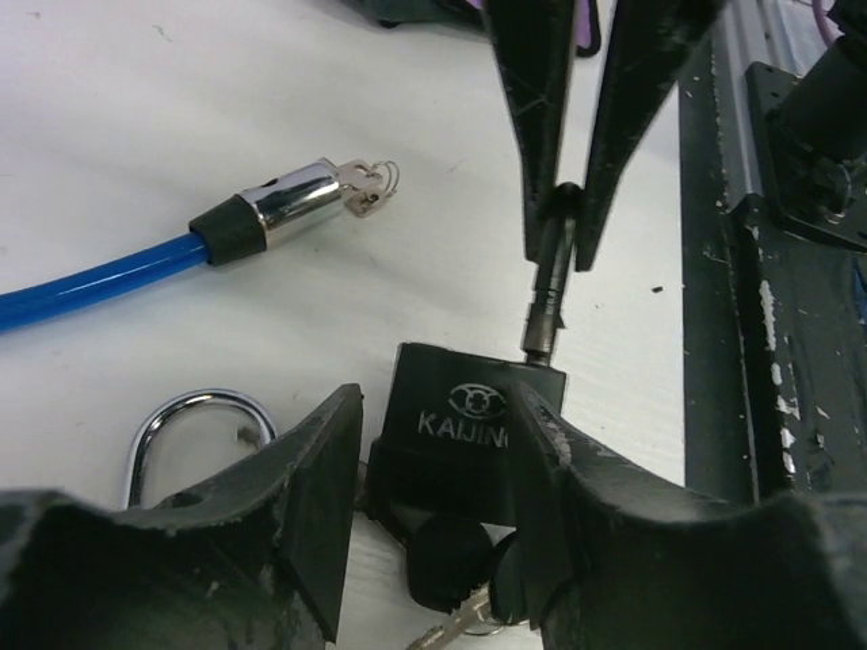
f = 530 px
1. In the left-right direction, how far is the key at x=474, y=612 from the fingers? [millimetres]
Looks like 11 mm right.
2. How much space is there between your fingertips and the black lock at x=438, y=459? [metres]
Distance is 0.019 m.
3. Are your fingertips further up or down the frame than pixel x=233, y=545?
In the frame, the fingertips appear further up.
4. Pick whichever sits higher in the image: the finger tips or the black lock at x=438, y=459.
The finger tips are higher in the image.
